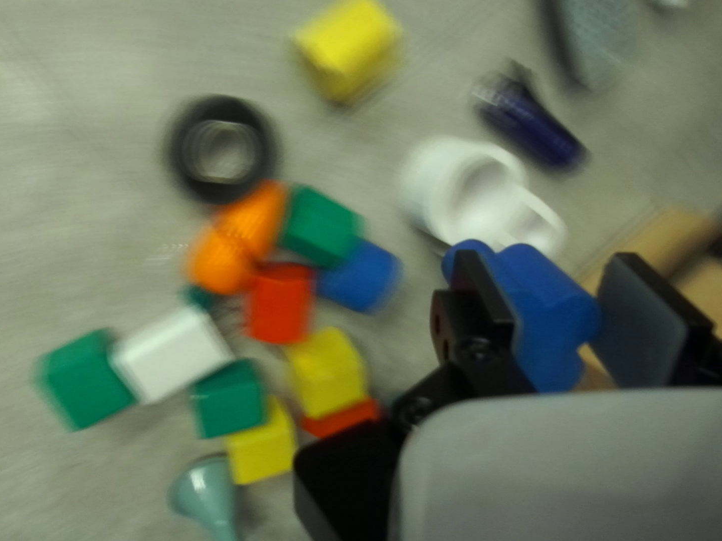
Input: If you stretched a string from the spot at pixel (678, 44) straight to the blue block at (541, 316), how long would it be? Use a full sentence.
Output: As the crow flies, the spot at pixel (678, 44) to the blue block at (541, 316) is 353 mm.
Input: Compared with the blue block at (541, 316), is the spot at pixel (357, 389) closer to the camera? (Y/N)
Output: N
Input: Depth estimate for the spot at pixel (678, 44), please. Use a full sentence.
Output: Judging by eye, the spot at pixel (678, 44) is 406 mm from the camera.
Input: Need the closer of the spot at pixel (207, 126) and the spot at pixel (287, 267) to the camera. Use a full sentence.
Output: For the spot at pixel (207, 126) versus the spot at pixel (287, 267), closer to the camera is the spot at pixel (207, 126).
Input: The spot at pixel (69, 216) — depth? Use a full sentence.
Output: The distance from the camera to the spot at pixel (69, 216) is 275 mm.
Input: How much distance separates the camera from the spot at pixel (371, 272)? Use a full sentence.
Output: From the viewpoint of this photo, the spot at pixel (371, 272) is 329 mm away.
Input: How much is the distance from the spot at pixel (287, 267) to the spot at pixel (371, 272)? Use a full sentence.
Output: Between the spot at pixel (287, 267) and the spot at pixel (371, 272), the distance is 51 mm.
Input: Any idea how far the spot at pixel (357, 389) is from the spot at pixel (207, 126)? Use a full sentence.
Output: Measured point to point, the spot at pixel (357, 389) and the spot at pixel (207, 126) are 188 mm apart.
